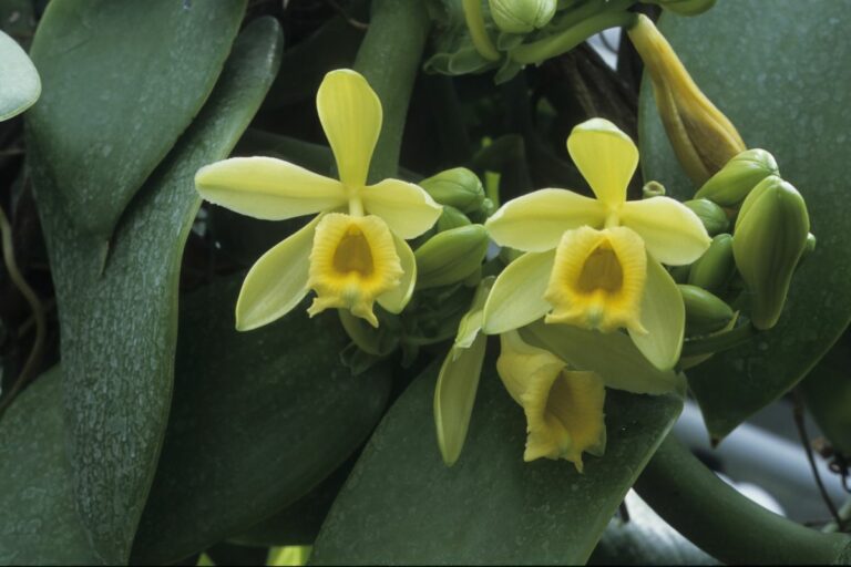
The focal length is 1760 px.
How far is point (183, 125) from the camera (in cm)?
72.0
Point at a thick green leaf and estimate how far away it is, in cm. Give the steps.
Pixel: (136, 302)
Opposite edges: (101, 555), (247, 28)
Apparent size = sqrt((247 - 101)^2 + (555 - 28)^2) = 547 px
True size: about 21.9 cm
Depth = focal length * true size / apparent size = 1760 * 21.9 / 547 = 70.5 cm
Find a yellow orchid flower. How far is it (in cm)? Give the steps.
Pixel: (344, 219)
Opposite edges: (313, 315), (346, 69)
Apparent size = sqrt((346 - 313)^2 + (315 - 69)^2) = 248 px
True size: about 9.5 cm
Depth = focal length * true size / apparent size = 1760 * 9.5 / 248 = 67.4 cm
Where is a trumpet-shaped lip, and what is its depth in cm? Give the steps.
Pixel: (553, 401)
Opposite edges: (504, 333), (595, 453)
Apparent size = sqrt((595 - 504)^2 + (453 - 333)^2) = 151 px
True size: about 5.7 cm
Depth = focal length * true size / apparent size = 1760 * 5.7 / 151 = 66.4 cm
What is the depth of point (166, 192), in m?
0.713
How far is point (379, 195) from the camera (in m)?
0.674
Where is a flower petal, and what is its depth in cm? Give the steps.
Pixel: (604, 357)
Opposite edges: (525, 327), (682, 388)
Apparent size = sqrt((682 - 525)^2 + (388 - 327)^2) = 168 px
True size: about 6.6 cm
Depth = focal length * true size / apparent size = 1760 * 6.6 / 168 = 69.1 cm
